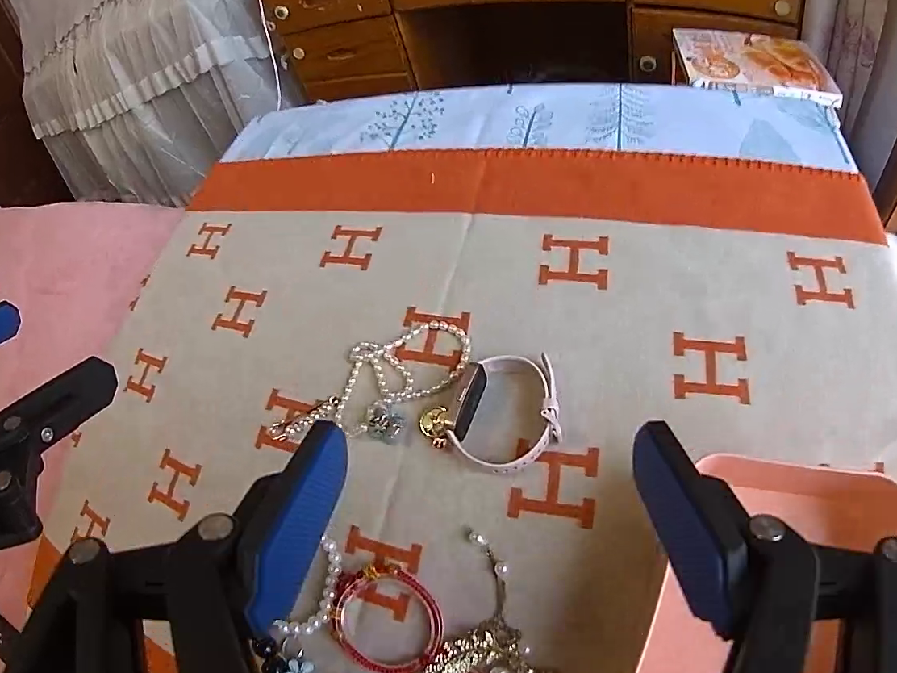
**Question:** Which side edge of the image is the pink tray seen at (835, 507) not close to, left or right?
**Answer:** left

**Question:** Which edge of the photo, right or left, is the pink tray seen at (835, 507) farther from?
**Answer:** left

